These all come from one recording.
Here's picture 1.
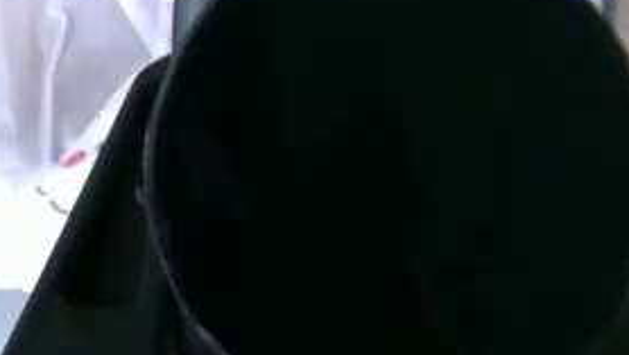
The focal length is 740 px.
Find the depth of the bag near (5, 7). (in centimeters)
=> About 44.9 centimeters
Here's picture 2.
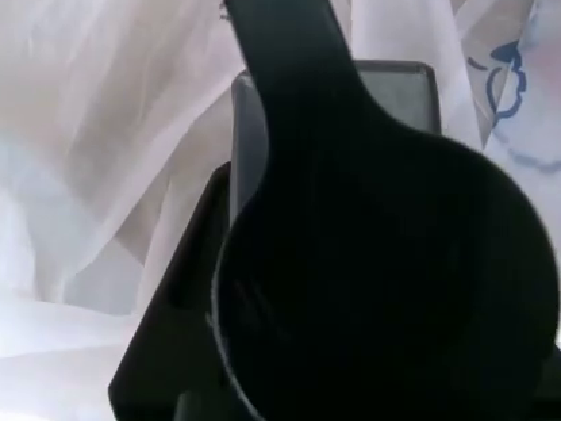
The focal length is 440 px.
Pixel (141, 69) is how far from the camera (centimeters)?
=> About 18.2 centimeters
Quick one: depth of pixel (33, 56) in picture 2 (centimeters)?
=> About 15.3 centimeters
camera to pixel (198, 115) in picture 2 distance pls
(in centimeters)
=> About 17.9 centimeters
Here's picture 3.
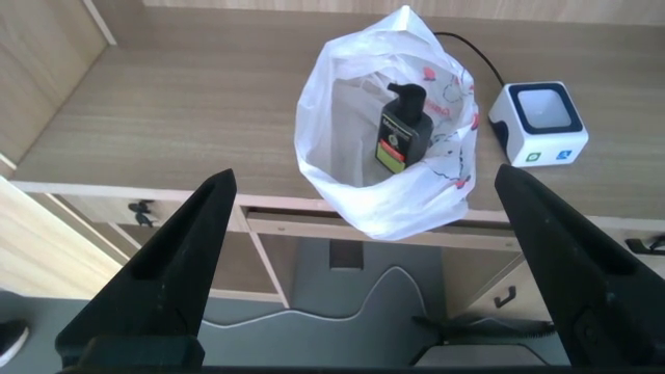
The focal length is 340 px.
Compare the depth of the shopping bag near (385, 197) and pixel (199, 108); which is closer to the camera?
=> The shopping bag near (385, 197)
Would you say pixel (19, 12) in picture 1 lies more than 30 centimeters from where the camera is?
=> Yes
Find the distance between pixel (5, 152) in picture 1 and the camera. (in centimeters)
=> About 46.1 centimeters
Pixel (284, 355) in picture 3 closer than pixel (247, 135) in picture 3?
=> No
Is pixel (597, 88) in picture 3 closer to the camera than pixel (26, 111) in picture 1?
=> No
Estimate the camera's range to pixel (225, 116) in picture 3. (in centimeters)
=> About 55.1 centimeters
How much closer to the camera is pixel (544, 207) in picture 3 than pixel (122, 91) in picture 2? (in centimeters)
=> 8.0 centimeters
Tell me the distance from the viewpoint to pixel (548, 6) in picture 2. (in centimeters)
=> About 17.4 centimeters
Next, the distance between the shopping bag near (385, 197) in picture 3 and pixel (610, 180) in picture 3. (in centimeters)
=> About 36.3 centimeters
